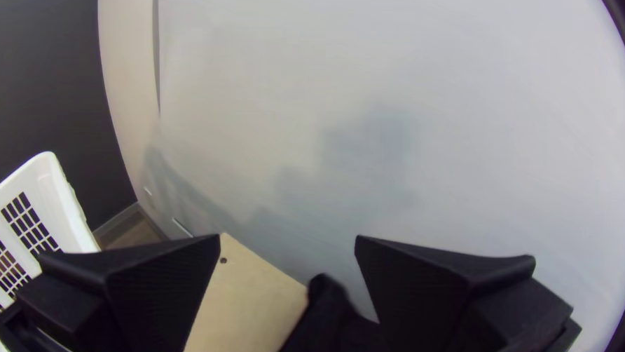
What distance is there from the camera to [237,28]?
0.871 feet

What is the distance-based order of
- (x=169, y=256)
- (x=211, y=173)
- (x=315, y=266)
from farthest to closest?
(x=211, y=173) > (x=315, y=266) > (x=169, y=256)

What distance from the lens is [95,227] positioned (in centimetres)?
90.2

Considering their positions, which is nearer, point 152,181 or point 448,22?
point 448,22

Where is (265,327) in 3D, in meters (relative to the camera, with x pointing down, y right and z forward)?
(0.127, -0.036, 0.171)

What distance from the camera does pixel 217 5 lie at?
260mm

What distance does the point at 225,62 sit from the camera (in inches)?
11.98

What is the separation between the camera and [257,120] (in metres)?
0.322

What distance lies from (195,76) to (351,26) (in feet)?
0.916

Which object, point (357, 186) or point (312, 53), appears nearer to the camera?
point (312, 53)

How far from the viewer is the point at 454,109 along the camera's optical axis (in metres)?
0.193

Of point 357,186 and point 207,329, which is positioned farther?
point 357,186

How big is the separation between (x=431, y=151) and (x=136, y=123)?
0.773 m

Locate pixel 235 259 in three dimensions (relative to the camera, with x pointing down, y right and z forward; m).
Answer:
(0.082, -0.075, 0.218)

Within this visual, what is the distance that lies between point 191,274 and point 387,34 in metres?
0.236

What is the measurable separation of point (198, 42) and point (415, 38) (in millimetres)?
316

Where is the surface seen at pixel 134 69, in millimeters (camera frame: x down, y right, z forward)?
(-291, -464, 470)

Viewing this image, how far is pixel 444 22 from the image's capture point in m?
0.158

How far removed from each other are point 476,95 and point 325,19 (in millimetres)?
165

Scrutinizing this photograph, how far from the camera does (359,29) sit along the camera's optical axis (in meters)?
0.202

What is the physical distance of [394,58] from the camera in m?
0.201

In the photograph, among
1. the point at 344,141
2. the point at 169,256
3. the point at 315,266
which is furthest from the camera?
the point at 315,266

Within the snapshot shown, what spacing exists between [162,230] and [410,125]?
3.598 ft
